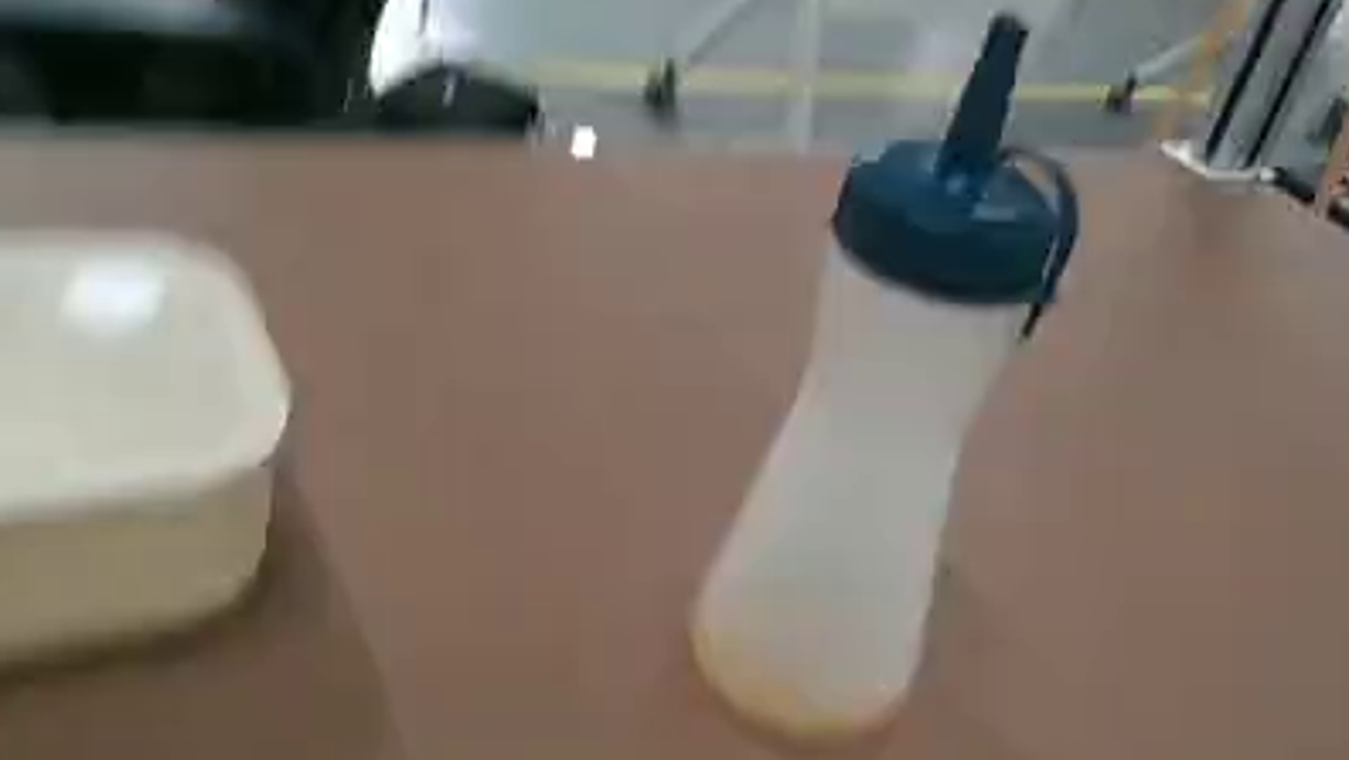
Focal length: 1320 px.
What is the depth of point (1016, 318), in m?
0.313
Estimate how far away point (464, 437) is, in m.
0.457
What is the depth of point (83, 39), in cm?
88.4
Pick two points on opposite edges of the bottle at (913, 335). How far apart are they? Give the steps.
Actual span ≈ 19.8 cm
Edges: (769, 726), (1026, 33)
Apparent span = √((1026 − 769)² + (726 − 33)²) = 739 px
